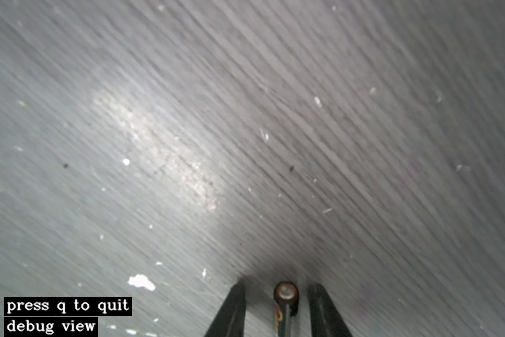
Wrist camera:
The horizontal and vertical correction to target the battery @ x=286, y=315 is 0.4 centimeters right and 0.4 centimeters down.
